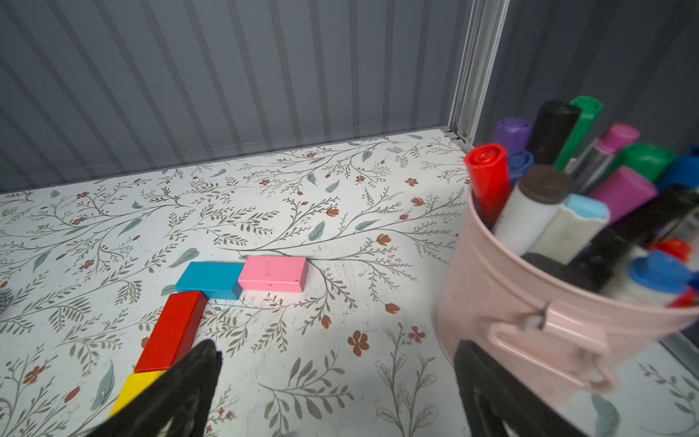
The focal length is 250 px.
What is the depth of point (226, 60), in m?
0.37
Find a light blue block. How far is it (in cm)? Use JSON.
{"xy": [212, 278], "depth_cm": 23.4}
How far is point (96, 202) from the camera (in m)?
0.37
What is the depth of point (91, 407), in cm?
17.9
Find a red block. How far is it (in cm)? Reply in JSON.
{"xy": [168, 345], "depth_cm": 19.0}
